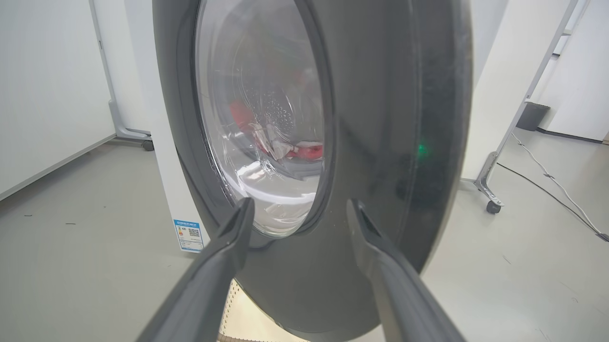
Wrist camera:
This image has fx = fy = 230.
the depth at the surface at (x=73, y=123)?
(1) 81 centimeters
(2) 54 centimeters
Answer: 1
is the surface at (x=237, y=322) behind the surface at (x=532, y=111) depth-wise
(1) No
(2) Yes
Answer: 1
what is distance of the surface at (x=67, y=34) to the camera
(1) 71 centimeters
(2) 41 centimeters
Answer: 1
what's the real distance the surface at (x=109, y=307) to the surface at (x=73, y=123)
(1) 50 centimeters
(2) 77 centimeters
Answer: 2
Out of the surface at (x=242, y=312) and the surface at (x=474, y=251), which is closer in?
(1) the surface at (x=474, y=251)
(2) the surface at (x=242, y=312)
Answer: 2
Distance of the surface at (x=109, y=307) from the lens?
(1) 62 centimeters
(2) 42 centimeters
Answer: 2
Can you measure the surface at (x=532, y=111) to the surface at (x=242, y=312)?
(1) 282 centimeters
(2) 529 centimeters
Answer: 1
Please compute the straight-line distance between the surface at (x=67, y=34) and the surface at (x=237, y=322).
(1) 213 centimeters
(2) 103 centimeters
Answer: 2
